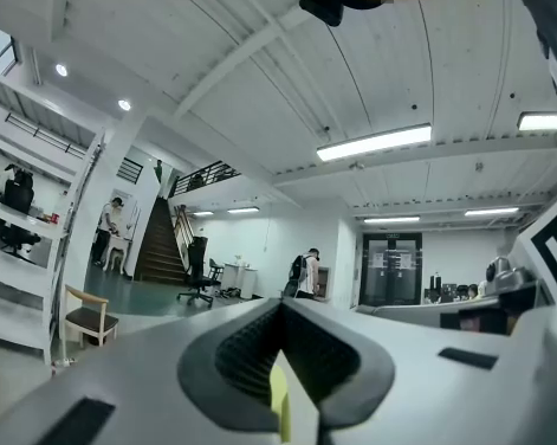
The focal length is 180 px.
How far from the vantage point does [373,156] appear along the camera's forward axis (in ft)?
6.91

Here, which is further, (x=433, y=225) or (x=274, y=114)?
(x=433, y=225)

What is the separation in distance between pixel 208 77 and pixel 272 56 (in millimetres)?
593

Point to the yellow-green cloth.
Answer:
(280,404)

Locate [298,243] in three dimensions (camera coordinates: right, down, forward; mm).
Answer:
(432, 448, 3798)

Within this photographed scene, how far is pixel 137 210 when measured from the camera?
3259 millimetres

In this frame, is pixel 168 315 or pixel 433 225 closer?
pixel 168 315

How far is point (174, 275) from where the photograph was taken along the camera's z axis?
3.51 m

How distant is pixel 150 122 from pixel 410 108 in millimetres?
6057

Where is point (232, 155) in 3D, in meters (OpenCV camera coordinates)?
(-0.673, -0.973, 2.441)

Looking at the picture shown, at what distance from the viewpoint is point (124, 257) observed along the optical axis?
2.90 meters

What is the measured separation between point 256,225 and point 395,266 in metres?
4.04

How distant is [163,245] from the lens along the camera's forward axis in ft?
12.12

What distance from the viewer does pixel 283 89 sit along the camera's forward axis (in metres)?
1.44

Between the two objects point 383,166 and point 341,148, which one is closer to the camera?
point 341,148

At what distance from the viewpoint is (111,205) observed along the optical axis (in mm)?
2921

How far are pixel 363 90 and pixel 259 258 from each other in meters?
3.81

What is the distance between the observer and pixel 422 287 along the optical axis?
376.5cm
